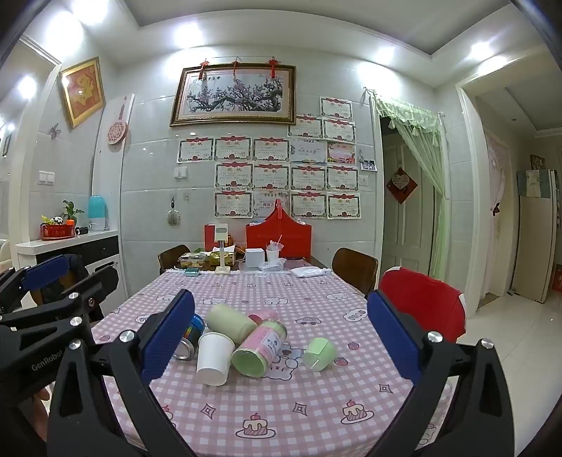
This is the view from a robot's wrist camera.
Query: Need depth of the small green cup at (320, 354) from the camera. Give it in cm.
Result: Looks like 34.3 cm.
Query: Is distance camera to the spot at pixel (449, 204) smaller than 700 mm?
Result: No
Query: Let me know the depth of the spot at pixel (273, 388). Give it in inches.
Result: Estimated at 12.0 in.
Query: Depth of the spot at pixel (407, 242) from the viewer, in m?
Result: 2.159 m, roughly.
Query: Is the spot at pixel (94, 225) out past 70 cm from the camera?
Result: Yes
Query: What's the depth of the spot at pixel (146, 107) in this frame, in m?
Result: The spot at pixel (146, 107) sits about 1.349 m away.
